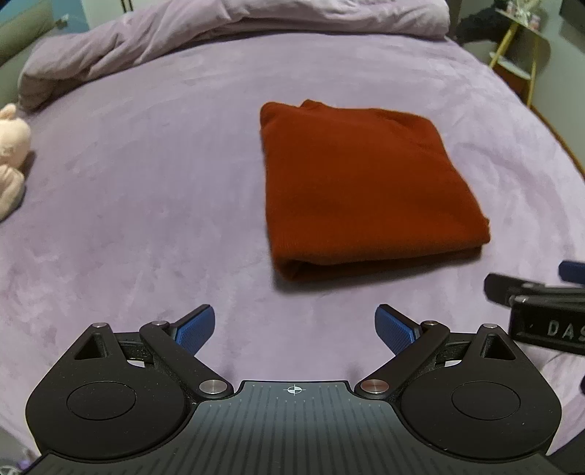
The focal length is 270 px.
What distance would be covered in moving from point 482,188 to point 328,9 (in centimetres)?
69.8

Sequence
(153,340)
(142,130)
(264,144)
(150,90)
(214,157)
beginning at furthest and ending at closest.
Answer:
(150,90) > (142,130) > (214,157) > (264,144) > (153,340)

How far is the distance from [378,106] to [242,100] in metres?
0.239

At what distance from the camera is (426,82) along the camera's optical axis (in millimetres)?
473

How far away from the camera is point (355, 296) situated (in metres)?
0.243

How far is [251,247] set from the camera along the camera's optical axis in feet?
0.915

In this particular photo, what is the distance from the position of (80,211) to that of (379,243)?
0.410 m

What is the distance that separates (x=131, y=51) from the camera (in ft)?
1.965

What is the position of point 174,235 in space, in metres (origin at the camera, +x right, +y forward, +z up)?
(-0.135, 0.292, 0.009)

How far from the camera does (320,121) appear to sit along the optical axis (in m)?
0.311

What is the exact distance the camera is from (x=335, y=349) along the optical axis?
219mm

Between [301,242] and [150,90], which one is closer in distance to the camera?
[301,242]

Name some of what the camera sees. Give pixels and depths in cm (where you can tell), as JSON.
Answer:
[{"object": "pale plush toy", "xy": [11, 157]}, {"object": "rust-red knit garment", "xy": [362, 190], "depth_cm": 24.8}, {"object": "purple bed cover", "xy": [146, 205], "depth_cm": 31.8}]

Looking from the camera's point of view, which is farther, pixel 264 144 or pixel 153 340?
pixel 264 144

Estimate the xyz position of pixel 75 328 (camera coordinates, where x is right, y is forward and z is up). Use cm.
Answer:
(-25.0, 22.7, -9.7)

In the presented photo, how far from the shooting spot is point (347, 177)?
25.4cm

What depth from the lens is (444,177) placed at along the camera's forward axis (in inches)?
10.01

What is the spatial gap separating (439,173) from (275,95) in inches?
12.58
